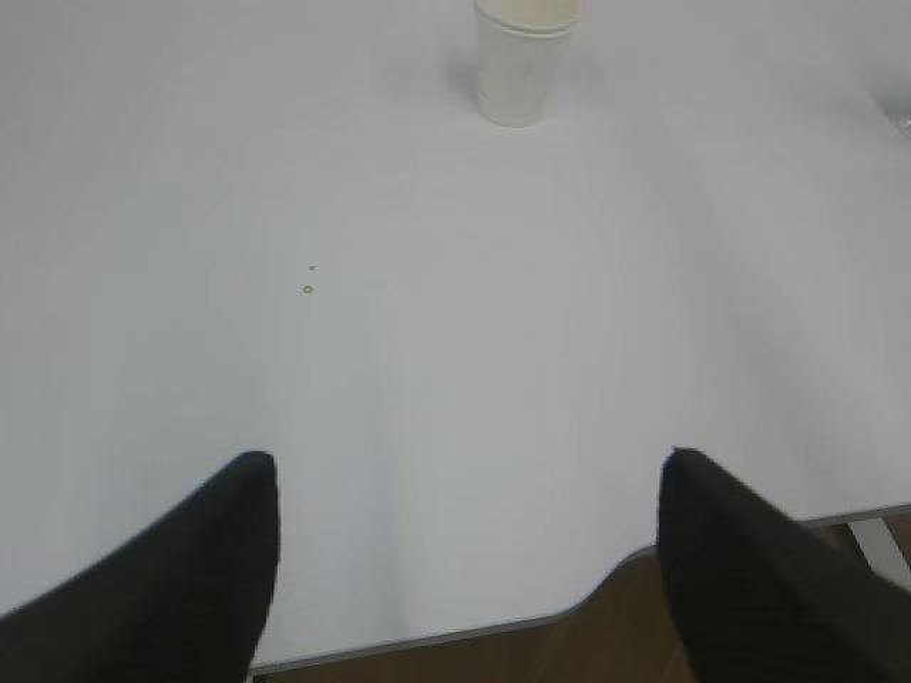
Q1. State whether the cup located at column 523, row 60 appears left or right of the gripper.
A1. Right.

Q2. vertical gripper-frame offset to the cup located at column 523, row 60 in inches?
A2. Up: 2.6 in.

Q3. how far in front of the tool tip is the cup located at column 523, row 60, along the approach
(in inches)
A3. Approximately 16.9 in.

